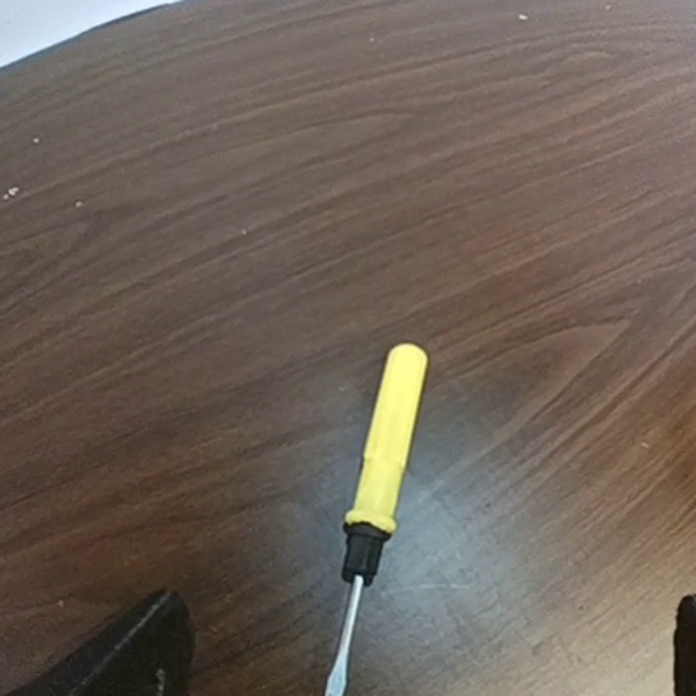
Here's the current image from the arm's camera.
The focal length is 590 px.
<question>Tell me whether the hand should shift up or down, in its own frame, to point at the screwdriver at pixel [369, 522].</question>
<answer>down</answer>
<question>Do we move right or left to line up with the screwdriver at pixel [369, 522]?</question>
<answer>left</answer>
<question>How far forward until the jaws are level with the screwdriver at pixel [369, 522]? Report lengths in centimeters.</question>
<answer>9.7</answer>
